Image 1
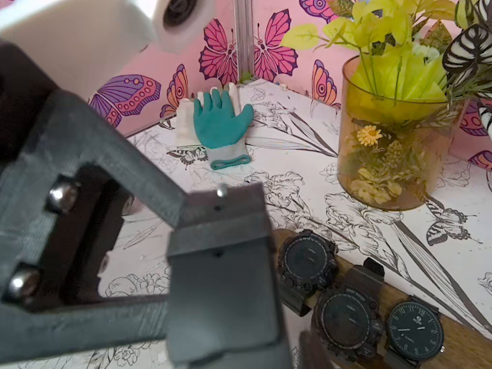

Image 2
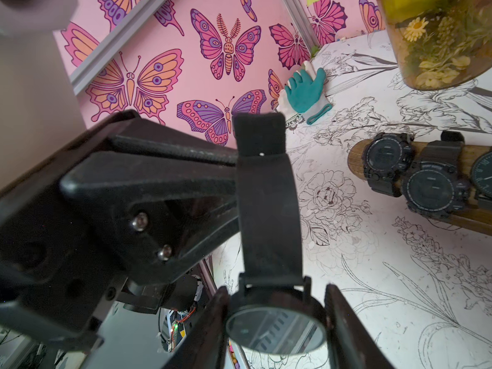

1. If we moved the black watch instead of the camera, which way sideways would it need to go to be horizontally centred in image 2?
left
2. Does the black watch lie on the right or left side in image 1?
right
